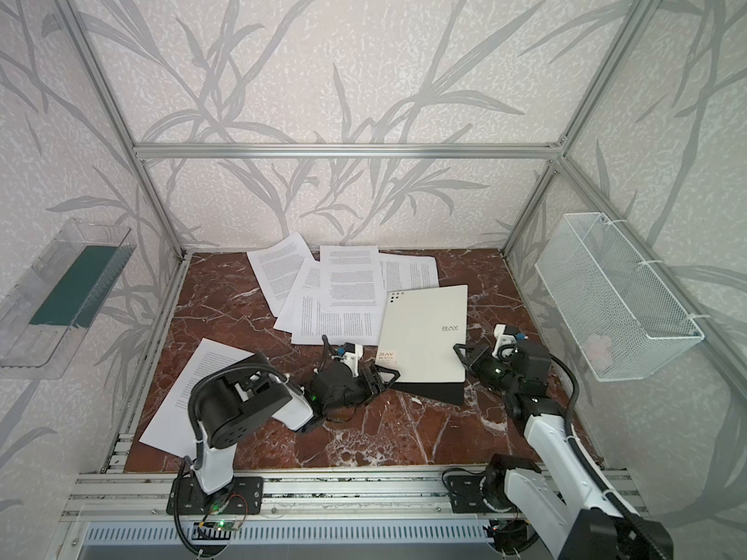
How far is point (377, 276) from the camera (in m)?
1.161
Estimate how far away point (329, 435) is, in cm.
84.1
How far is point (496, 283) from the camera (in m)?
1.156
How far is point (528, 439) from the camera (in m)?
0.593
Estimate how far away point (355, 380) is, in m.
0.808
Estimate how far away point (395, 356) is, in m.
0.934
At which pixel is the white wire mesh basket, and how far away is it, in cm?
(618, 324), 78.9 cm
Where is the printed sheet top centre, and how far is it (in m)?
(349, 276), 1.163 m
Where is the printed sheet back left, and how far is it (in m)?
(277, 261), 1.215 m
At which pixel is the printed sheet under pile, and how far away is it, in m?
(306, 276), 1.159 m
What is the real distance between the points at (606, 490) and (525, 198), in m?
0.902
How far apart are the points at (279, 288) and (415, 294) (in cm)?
44.4
